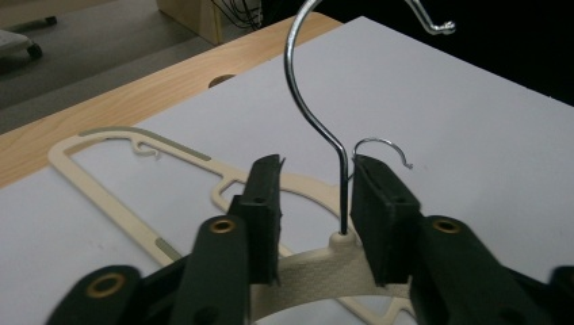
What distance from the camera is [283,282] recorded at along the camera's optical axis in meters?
0.097

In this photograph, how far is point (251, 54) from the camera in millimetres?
399

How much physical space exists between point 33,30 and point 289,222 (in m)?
2.014

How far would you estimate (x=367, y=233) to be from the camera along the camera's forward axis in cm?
9.0

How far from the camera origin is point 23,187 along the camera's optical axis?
22.5 cm

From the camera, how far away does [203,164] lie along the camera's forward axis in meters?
0.247

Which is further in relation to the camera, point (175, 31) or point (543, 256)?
point (175, 31)

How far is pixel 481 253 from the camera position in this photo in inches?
2.40

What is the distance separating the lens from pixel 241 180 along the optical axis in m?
0.238

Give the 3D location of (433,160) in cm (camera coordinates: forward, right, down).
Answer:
(26.5, 13.3, -0.2)

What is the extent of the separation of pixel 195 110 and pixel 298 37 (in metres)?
0.224

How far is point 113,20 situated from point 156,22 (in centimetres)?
24.0

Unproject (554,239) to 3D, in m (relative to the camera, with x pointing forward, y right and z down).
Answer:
(0.220, 0.201, 0.058)

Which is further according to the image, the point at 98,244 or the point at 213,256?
the point at 98,244

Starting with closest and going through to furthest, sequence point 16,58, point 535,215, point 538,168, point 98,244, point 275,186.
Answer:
point 275,186
point 98,244
point 535,215
point 538,168
point 16,58

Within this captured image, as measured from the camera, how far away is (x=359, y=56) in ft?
1.229

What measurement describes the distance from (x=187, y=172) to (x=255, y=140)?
0.218 feet

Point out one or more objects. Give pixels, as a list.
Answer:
- hook (318, 122)
